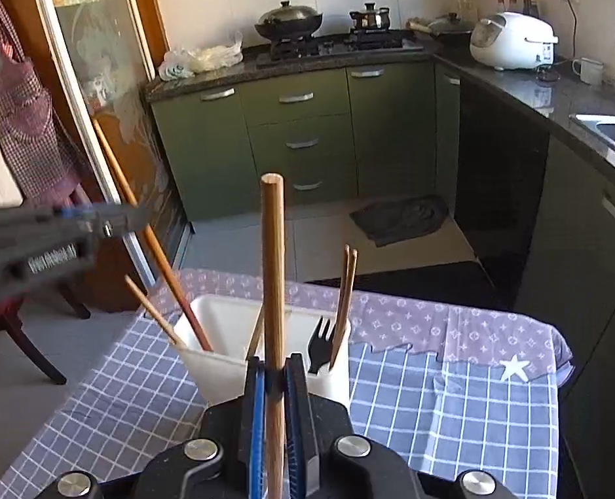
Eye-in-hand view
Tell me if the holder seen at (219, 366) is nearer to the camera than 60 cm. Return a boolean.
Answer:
True
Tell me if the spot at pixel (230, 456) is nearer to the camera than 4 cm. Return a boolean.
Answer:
False
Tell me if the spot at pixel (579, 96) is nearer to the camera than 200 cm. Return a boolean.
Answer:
True
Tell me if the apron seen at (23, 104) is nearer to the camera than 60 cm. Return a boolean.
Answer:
False
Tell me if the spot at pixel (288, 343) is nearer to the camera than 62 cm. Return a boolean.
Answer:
True
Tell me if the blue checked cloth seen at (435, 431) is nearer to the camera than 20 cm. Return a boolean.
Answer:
False
